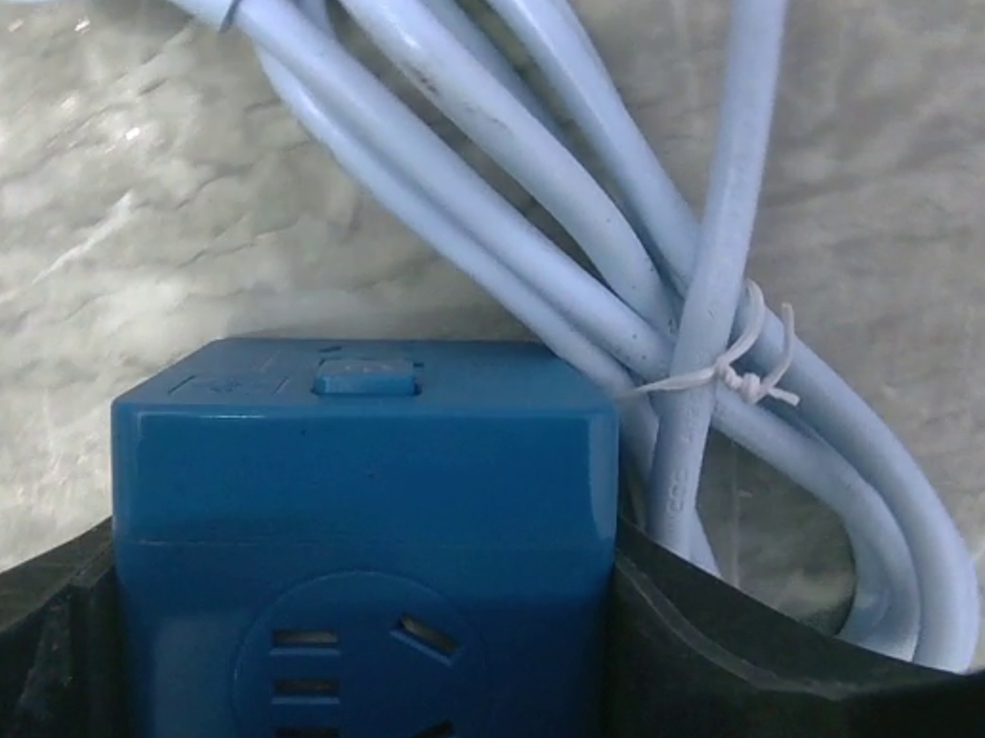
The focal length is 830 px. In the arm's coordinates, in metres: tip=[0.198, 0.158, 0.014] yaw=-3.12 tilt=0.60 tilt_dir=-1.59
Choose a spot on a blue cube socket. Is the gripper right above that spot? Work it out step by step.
Blue cube socket: at (363, 483)
Spot straight below the gripper: (378, 492)
Error right in the image ≈ 0.000 m
Error up in the image ≈ 0.023 m
Image right, in the arm's axes = (cos(yaw), sin(yaw)) = (cos(-3.12), sin(-3.12)) = (-1.000, -0.022)
Image up, in the arm's axes = (-sin(yaw), cos(yaw)) = (0.022, -1.000)
Move = error right × image right + error up × image up = 0.000 × (-1.000, -0.022) + 0.023 × (0.022, -1.000) = (0.001, -0.023) m
Target = tip + move = (0.198, 0.158) + (0.001, -0.023) = (0.199, 0.135) m
Length of the move = √(0.001² + (-0.023)²) = 0.023 m
Lined up (within 0.02 m)? 0.023 ≥ 0.02, so no
